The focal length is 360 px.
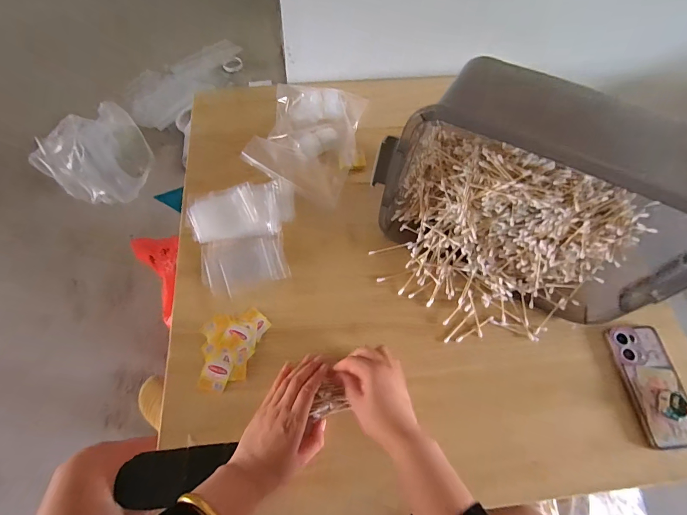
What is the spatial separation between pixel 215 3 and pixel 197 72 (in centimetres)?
94.4

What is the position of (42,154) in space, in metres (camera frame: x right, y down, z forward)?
(-0.943, -0.322, 1.096)

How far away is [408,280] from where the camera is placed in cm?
56.6

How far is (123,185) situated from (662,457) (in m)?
1.46

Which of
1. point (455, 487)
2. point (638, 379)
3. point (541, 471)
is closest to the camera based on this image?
point (455, 487)

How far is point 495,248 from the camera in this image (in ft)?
1.81

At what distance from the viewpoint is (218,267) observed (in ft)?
1.85

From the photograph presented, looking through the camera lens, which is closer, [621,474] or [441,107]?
[441,107]

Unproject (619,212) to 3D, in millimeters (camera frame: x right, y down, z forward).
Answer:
(384, -62, 502)

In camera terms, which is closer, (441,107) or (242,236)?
(441,107)

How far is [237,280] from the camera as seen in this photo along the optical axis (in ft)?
1.83

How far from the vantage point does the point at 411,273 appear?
1.866 feet

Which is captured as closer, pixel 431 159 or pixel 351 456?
pixel 351 456

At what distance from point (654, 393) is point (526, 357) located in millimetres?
178

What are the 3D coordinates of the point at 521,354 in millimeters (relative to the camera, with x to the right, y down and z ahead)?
(257, 141, 516)

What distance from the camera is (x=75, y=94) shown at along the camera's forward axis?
153.4 centimetres

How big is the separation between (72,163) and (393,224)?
105.4 centimetres

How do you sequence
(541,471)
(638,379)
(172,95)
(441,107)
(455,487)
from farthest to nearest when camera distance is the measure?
(172,95) → (638,379) → (541,471) → (441,107) → (455,487)

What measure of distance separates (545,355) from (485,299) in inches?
4.44

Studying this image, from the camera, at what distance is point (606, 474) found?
0.48 metres

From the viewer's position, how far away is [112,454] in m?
0.46

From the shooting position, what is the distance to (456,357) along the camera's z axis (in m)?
0.52

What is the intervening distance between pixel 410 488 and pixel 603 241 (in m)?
0.41
